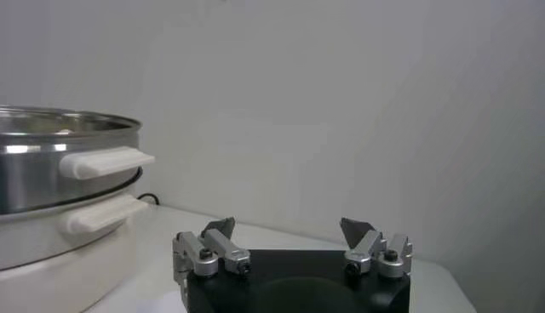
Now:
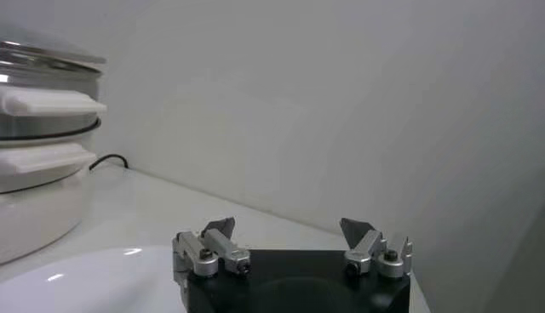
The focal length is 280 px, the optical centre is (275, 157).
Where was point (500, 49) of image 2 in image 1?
[509, 57]
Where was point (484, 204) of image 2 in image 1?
[515, 206]
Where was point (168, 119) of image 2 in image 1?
[193, 154]
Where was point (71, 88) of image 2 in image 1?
[121, 145]
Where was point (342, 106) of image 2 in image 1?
[362, 126]
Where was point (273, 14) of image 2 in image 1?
[286, 47]
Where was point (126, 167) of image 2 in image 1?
[157, 204]
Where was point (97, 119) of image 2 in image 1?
[139, 168]
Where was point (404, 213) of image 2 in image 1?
[435, 222]
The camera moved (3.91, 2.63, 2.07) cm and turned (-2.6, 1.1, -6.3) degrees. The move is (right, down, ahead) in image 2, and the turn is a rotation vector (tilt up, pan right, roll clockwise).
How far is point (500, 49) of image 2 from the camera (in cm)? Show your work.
Same point in image 1: (509, 57)
Lens distortion: small
With the camera's turn undone = (509, 57) rotated by (2.6, -1.1, 6.3) degrees = (514, 70)
Shift in y = 70 - 49 = 21 px
Pixels from centre = 70 - 157 = -87 px
Depth = (focal length · move down - pixels from centre · move ahead) / shift = (280 · 2.63 - (-87) · 2.07) / 21 = (736.4 - (-180.09)) / 21 = 916.49 / 21 = 43.6 cm
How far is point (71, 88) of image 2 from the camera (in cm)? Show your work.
Same point in image 1: (121, 145)
Lens distortion: small
With the camera's turn undone = (121, 145) rotated by (2.6, -1.1, 6.3) degrees = (116, 115)
Shift in x = 116 - 71 = 45 px
Pixels from centre = 116 - 275 = -159 px
Depth = (focal length · move right - pixels from centre · move ahead) / shift = (280 · 3.91 - (-159) · 2.07) / 45 = (1094.8 - (-329.13)) / 45 = 1423.93 / 45 = 31.6 cm
